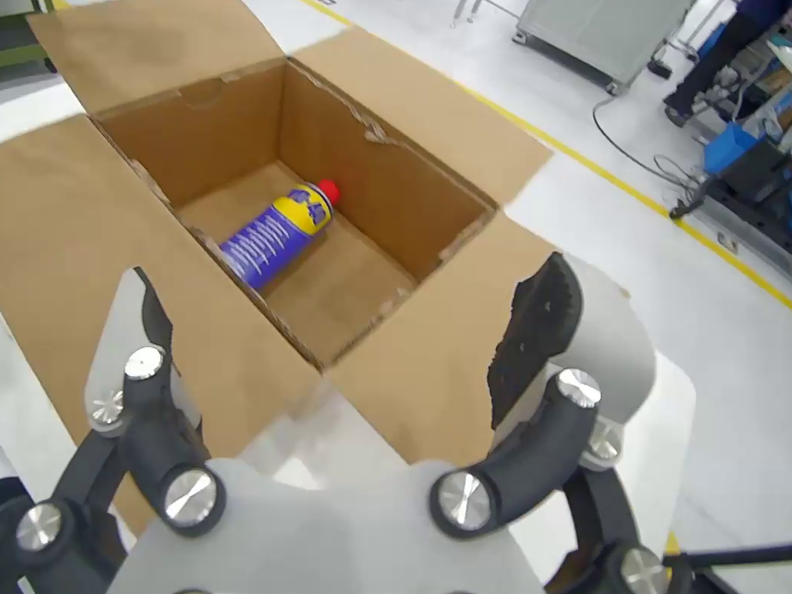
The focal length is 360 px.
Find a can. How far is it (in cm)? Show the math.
Pixel: (282, 232)
Opposite edges: (267, 206), (303, 251)
Size in the image = √((303 - 267)² + (251 - 206)²) = 58 px
Real size ≈ 6.3 cm
Distance = focal length · real size / size in the image = 360 · 6.3 / 58 = 39.1 cm
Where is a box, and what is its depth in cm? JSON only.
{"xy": [356, 349], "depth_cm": 23.5}
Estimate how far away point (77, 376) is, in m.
0.191
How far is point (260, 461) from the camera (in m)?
0.325
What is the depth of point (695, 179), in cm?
218.8
